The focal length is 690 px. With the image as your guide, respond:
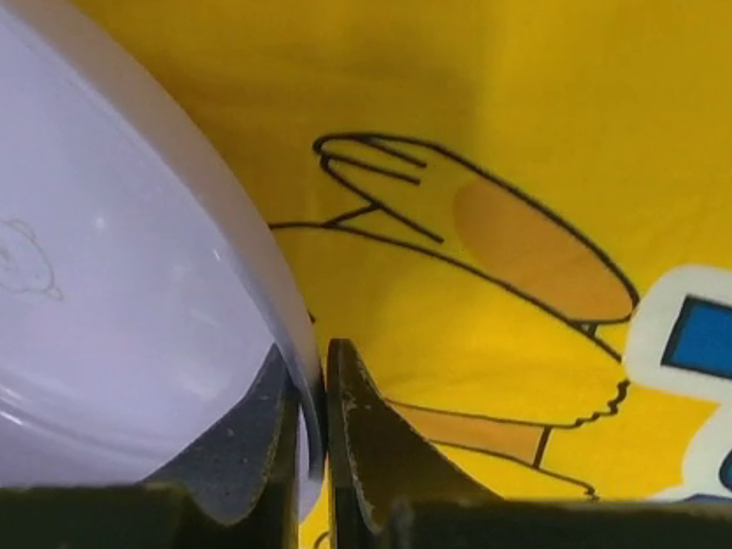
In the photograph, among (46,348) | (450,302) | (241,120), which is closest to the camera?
(241,120)

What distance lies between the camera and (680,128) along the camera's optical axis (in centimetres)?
12.2

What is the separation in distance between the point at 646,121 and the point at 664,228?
25mm

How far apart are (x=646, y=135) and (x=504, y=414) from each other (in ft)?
0.294

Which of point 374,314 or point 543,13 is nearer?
point 543,13

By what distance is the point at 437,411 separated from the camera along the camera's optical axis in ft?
0.626

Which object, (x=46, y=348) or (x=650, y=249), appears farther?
(x=46, y=348)

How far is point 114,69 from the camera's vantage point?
10.4 cm

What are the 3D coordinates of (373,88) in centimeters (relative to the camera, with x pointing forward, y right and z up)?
(12.6, 0.1, 3.4)

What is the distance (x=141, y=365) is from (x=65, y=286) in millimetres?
30

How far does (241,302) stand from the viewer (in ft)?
0.458

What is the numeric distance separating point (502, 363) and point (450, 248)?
39mm

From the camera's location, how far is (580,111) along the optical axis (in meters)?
0.122

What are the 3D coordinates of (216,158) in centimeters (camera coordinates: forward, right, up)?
(11.5, -2.5, 2.0)

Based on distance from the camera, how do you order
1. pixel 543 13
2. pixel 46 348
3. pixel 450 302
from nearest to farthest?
pixel 543 13 < pixel 450 302 < pixel 46 348

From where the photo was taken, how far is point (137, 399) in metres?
0.196

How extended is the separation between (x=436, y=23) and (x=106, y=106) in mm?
56

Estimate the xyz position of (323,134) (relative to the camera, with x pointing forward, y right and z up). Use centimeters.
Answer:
(13.5, -0.8, 2.8)

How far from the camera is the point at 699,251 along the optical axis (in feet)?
0.456

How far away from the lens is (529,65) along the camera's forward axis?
0.388ft

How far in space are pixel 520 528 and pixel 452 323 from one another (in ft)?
0.437

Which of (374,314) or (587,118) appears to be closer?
(587,118)

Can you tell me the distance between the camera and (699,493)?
0.195 meters
